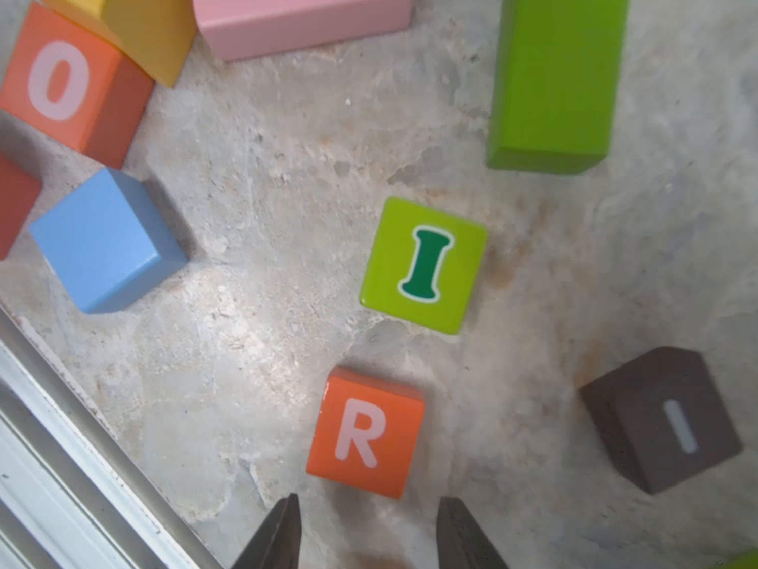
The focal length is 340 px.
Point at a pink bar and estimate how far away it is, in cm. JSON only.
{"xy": [246, 26], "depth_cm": 9.8}
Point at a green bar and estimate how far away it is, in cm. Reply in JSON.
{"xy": [560, 51], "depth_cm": 9.2}
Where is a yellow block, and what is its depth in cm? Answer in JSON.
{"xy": [151, 26], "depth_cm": 9.7}
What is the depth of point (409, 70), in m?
0.108
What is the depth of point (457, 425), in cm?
11.5
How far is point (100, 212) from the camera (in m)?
0.101
